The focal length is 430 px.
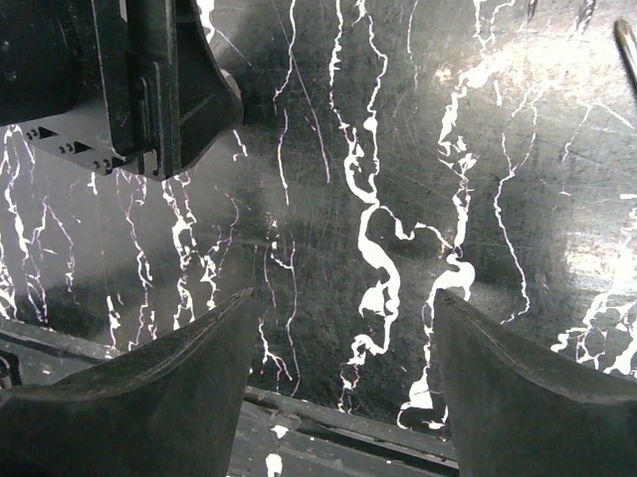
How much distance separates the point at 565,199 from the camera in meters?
0.192

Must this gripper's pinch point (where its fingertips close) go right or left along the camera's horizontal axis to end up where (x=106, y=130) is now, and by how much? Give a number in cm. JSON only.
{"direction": "left", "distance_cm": 8.6}

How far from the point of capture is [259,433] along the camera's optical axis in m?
0.311

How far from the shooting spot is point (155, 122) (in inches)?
6.81

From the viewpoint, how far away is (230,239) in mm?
280

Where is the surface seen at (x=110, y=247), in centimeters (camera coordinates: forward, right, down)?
(33.0, -15.3, 0.7)

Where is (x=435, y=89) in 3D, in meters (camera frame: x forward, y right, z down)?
(0.207, 0.057, -0.073)

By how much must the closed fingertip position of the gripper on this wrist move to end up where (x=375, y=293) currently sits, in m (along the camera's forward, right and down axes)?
(0.095, 0.024, 0.011)

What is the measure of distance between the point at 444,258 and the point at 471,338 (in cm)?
12.8

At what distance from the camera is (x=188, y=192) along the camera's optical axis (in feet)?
0.940

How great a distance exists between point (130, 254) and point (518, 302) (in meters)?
0.262

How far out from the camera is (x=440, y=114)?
20.9 cm

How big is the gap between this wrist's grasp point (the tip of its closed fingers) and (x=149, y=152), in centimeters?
9.9

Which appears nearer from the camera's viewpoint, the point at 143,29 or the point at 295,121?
the point at 143,29

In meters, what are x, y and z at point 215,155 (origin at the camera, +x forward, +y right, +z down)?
(0.271, -0.063, -0.051)

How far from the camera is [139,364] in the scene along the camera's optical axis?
8.4 cm

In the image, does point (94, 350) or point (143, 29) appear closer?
point (143, 29)

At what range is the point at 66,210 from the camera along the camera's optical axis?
34.2cm

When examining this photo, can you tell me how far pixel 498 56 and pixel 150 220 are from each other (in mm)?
239

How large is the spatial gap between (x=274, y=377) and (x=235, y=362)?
17.7cm

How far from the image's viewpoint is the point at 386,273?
0.239m

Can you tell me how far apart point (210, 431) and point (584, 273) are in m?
0.180

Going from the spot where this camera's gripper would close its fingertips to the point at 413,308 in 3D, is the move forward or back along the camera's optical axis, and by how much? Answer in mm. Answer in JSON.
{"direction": "forward", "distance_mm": 87}

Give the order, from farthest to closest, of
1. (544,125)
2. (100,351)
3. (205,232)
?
(100,351) → (205,232) → (544,125)

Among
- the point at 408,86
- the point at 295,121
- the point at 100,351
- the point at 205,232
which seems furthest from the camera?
the point at 100,351

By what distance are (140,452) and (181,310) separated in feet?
0.834

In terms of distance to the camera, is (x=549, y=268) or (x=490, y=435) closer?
(x=490, y=435)
